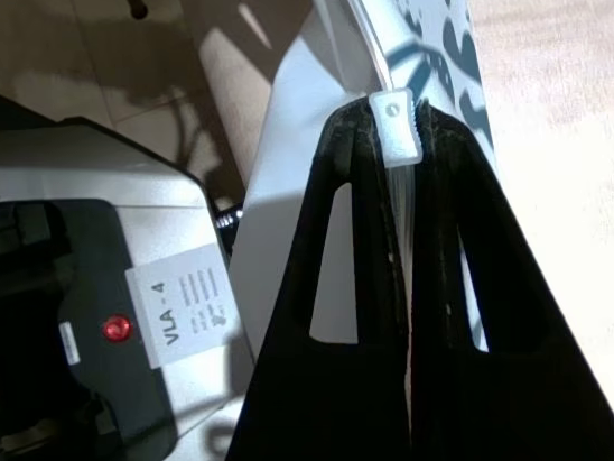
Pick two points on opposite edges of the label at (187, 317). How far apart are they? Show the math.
Real span ≈ 10.0 cm
Opposite edges: (169, 257), (198, 353)
Apparent span = sqrt((198 - 169)^2 + (353 - 257)^2) = 100 px
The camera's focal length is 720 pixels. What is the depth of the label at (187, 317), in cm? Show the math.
Distance from the camera = focal length * real span / apparent span = 720 * 10.0 / 100 = 72.0 cm
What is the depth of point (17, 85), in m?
1.03
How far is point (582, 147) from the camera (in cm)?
24.2
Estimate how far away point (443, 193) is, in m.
0.10
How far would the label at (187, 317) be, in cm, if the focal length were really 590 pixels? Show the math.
Distance from the camera = focal length * real span / apparent span = 590 * 10.0 / 100 = 59.0 cm
